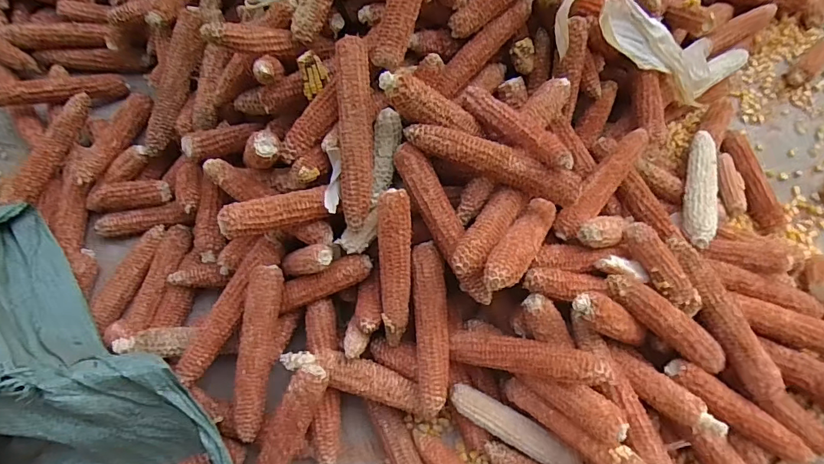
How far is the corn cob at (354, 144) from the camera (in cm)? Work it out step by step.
Opposite edges: (350, 35), (359, 228)
Physical size ≈ 19.1 cm
Size in the image = √((359 - 350)² + (228 - 35)²) = 193 px
Focal length ≈ 450 px
Depth = focal length · physical size / size in the image = 450 · 19.1 / 193 = 44.5 cm
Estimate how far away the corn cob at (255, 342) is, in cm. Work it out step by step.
Opposite edges: (269, 265), (246, 442)
Physical size ≈ 18.1 cm
Size in the image = √((269 - 246)² + (442 - 265)²) = 178 px
Depth = focal length · physical size / size in the image = 450 · 18.1 / 178 = 45.8 cm
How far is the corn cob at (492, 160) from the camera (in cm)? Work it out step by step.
Opposite edges: (407, 126), (579, 195)
Physical size ≈ 17.8 cm
Size in the image = √((579 - 407)² + (195 - 126)²) = 185 px
Depth = focal length · physical size / size in the image = 450 · 17.8 / 185 = 43.3 cm
